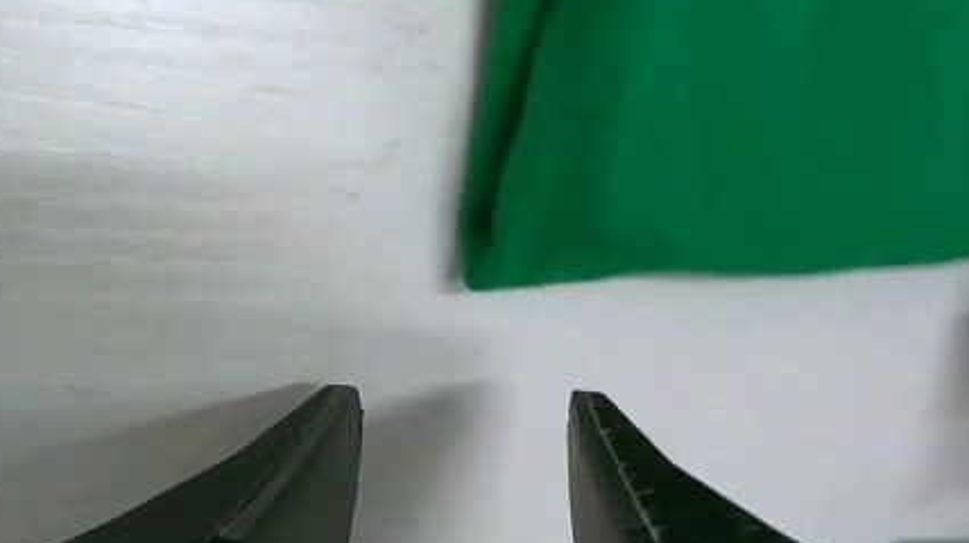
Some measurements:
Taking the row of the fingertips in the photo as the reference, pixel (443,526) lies below it.
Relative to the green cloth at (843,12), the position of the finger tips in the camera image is lower.
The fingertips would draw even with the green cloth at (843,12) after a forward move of 8.7 cm.
